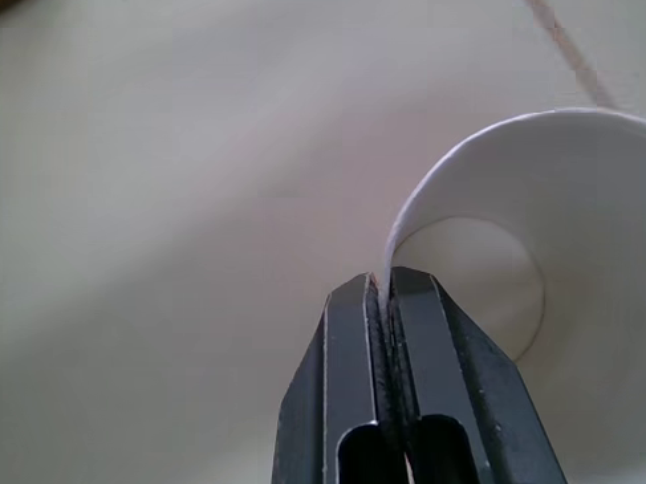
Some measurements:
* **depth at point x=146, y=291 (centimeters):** 14.9
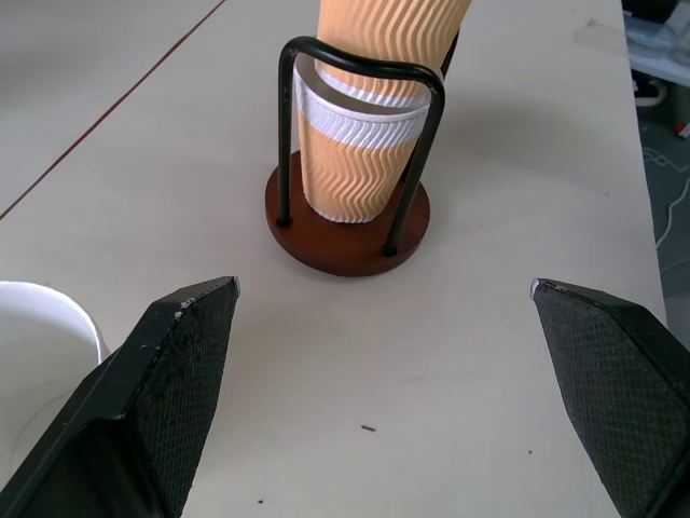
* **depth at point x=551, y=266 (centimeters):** 26.0
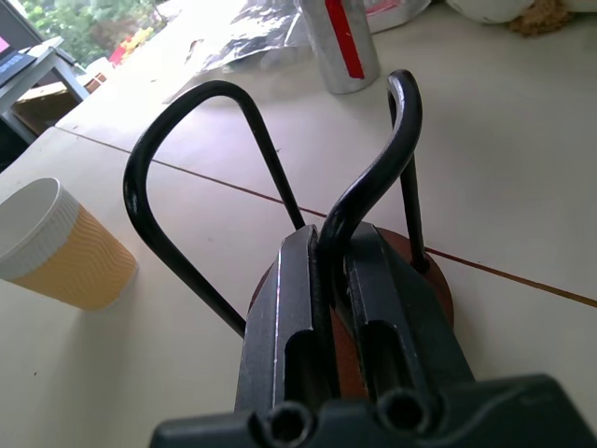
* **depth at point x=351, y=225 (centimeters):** 8.1
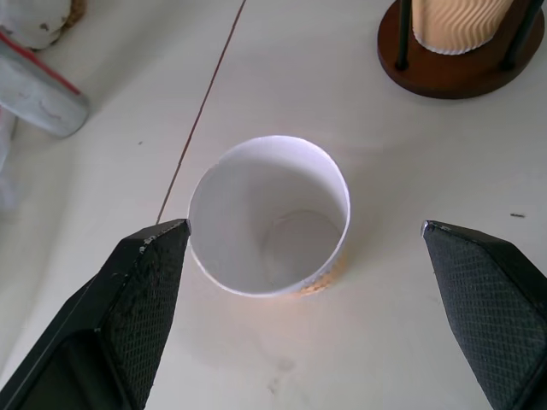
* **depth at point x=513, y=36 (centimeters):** 21.1
